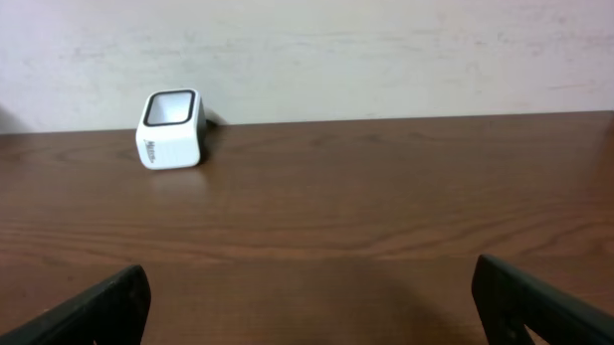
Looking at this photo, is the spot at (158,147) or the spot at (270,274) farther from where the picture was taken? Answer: the spot at (158,147)
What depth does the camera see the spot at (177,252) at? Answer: 336 mm
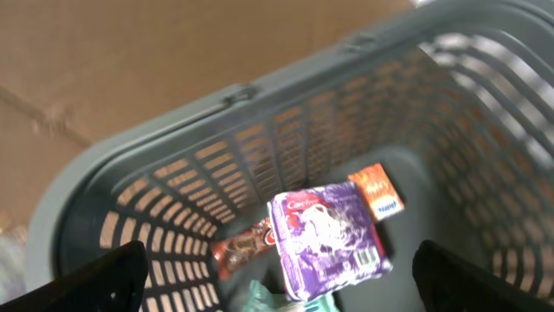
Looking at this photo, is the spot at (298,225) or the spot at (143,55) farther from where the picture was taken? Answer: the spot at (143,55)
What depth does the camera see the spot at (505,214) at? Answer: 332 mm
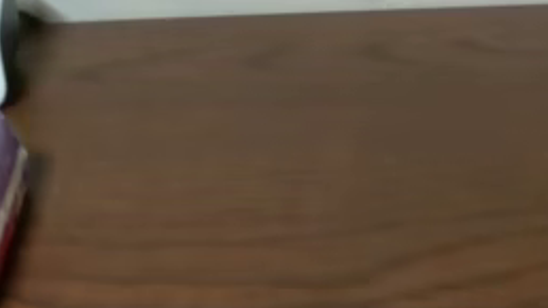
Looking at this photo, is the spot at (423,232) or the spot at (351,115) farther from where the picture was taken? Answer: the spot at (351,115)
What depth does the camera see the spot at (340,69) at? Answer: 518 mm
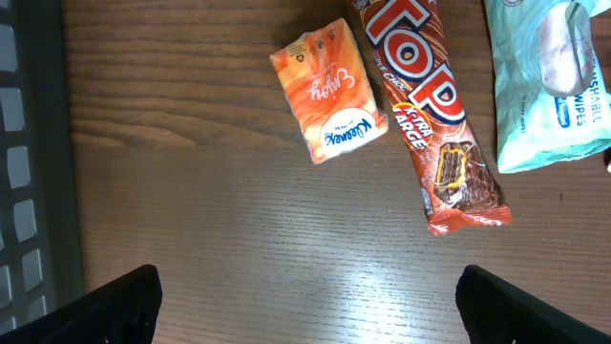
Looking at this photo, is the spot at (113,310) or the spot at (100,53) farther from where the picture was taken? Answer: the spot at (100,53)
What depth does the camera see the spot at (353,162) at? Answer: 220 mm
